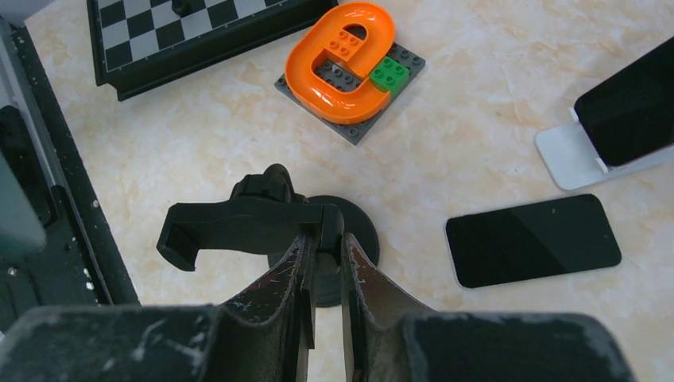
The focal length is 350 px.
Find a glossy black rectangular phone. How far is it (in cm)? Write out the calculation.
Position in the image: (548, 238)
Endpoints: (452, 256), (610, 228)
Size in the image = √((610 − 452)² + (256 − 228)²) = 160 px
Physical size ≈ 14.6 cm
Depth = focal length × physical size / size in the image = 350 × 14.6 / 160 = 31.9 cm
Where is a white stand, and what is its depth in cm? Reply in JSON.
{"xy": [576, 166], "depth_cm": 33.6}
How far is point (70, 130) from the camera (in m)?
0.454
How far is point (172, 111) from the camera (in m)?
0.437
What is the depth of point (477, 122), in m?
0.371
